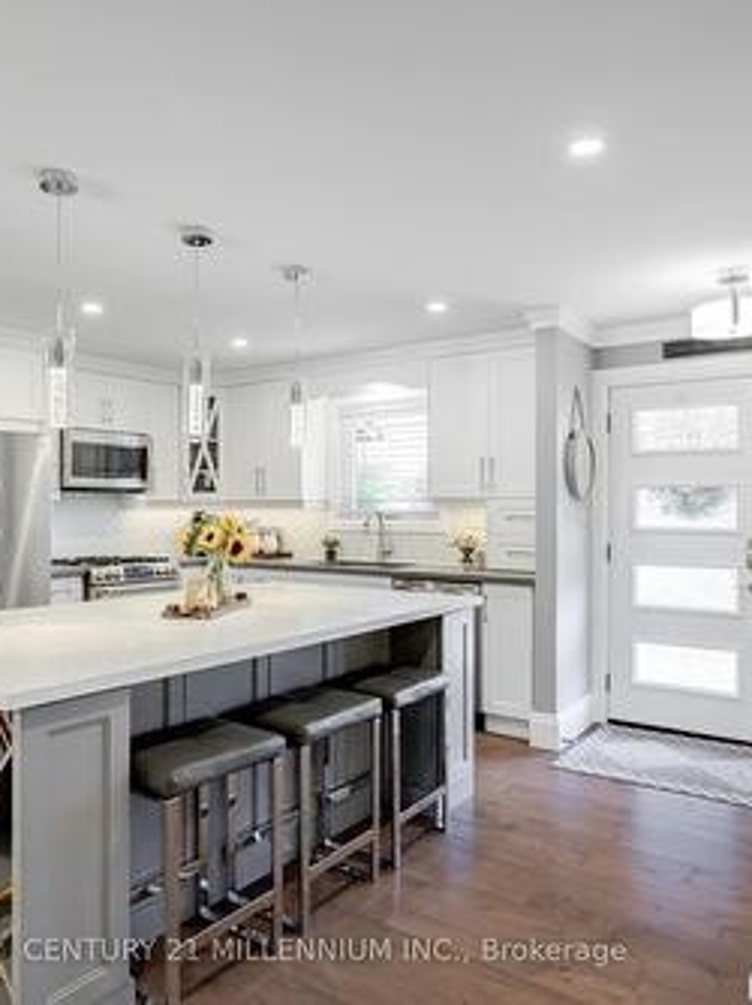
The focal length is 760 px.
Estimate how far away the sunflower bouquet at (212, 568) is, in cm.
283.2
